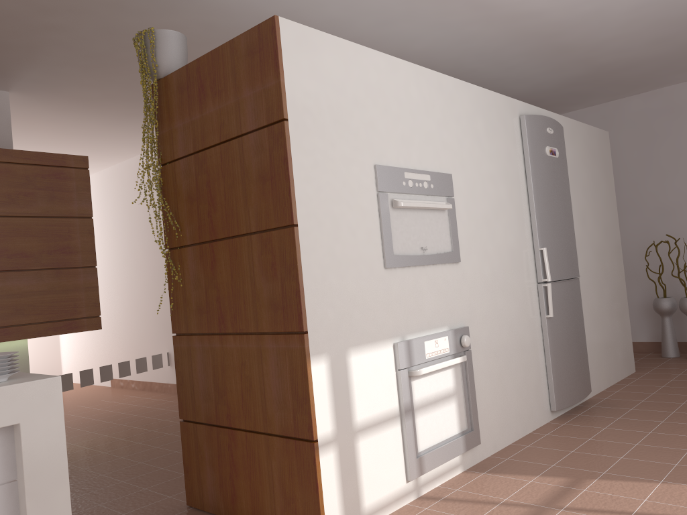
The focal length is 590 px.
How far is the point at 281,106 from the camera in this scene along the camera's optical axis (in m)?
2.23

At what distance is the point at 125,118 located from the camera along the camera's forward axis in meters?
4.98

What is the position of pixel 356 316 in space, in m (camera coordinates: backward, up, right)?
(-2.42, -0.24, 0.05)

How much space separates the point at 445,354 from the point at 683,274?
385cm

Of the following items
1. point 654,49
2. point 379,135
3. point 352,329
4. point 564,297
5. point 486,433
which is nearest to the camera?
point 352,329

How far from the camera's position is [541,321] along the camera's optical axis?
367 centimetres

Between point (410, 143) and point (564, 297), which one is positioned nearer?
point (410, 143)

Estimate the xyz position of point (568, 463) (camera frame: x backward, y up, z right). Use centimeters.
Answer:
(-286, -99, 108)

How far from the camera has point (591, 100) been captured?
584 cm

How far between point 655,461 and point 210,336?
7.00 feet

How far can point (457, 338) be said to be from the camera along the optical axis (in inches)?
115

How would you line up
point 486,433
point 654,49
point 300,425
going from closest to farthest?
point 300,425, point 486,433, point 654,49

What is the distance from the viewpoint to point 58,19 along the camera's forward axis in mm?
3150

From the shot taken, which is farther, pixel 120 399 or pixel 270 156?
pixel 120 399

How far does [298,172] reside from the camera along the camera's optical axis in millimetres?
2253

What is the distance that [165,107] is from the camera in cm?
277

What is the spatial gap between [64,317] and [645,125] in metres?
5.34

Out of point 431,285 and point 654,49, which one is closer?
point 431,285

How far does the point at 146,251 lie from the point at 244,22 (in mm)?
3466

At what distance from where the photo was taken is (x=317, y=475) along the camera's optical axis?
2.18 metres

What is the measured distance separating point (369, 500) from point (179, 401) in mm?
1005

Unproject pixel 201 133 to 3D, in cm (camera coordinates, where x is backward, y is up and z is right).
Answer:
(-258, 54, -62)

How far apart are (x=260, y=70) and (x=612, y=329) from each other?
355 centimetres
